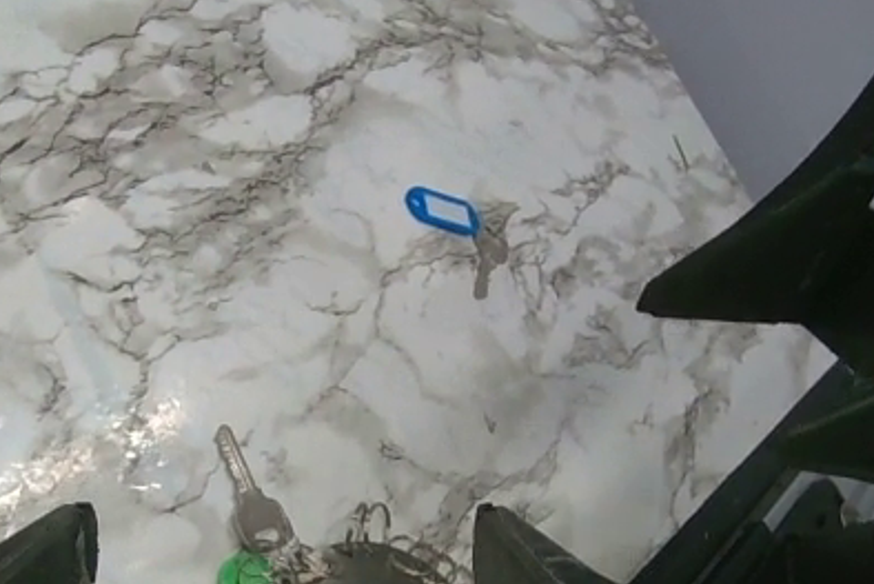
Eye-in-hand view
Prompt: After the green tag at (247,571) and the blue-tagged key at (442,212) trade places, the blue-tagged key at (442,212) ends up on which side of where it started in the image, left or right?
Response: left

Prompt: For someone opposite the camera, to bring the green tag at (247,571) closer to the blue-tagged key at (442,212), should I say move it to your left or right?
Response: left

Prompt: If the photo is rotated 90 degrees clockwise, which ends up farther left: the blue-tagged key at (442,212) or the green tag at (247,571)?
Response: the green tag

